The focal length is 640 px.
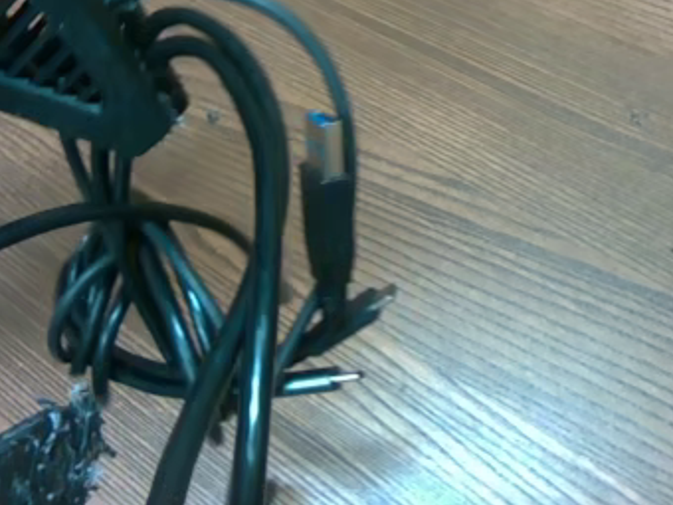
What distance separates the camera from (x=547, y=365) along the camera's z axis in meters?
0.38

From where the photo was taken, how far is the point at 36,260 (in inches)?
17.79

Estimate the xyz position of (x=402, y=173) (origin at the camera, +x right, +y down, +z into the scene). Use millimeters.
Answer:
(48, -56, 447)

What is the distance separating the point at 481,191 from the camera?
434 millimetres

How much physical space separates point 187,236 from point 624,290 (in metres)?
0.29

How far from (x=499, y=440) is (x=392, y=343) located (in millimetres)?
85

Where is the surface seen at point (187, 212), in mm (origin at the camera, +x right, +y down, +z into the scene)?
(-99, -27, 447)

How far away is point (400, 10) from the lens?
0.51 m

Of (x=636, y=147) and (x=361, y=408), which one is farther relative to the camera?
(x=636, y=147)

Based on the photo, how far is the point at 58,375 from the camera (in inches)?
16.54

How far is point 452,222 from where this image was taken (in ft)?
1.40

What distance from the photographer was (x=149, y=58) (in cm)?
16.0

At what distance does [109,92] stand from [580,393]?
32.1 cm

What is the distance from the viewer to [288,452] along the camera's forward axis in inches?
15.11

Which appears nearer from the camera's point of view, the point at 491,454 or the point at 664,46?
the point at 491,454

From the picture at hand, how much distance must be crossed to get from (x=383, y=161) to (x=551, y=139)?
123mm

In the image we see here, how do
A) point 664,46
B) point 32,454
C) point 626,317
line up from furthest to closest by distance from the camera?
point 664,46 > point 626,317 > point 32,454
